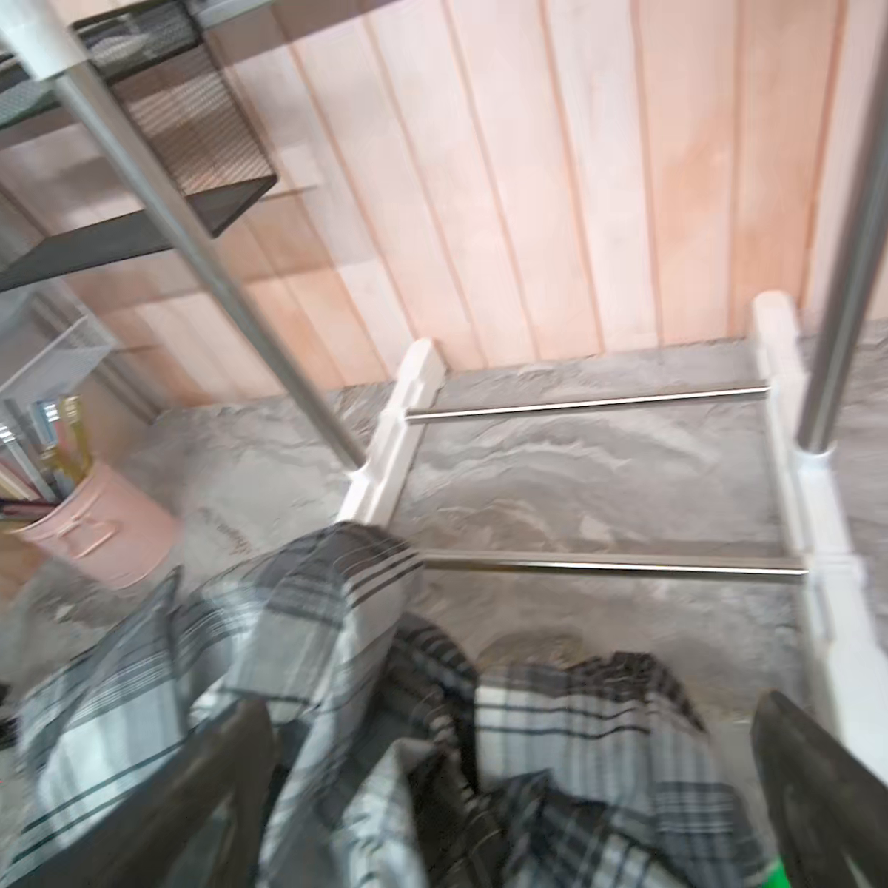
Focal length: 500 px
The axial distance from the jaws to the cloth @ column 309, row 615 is 0.097 m.
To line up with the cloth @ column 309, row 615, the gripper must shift left.
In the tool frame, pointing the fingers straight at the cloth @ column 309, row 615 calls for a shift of 0.090 m to the left and 0.072 m down.
